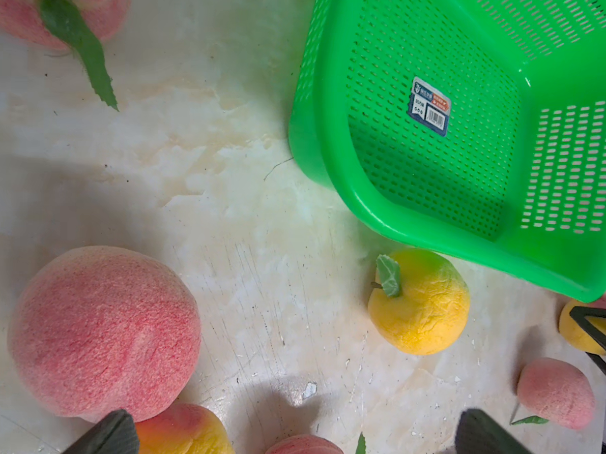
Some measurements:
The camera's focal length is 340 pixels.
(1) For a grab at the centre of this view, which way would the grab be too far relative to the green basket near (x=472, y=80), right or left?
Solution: left
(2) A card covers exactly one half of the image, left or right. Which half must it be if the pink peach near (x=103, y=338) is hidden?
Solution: left
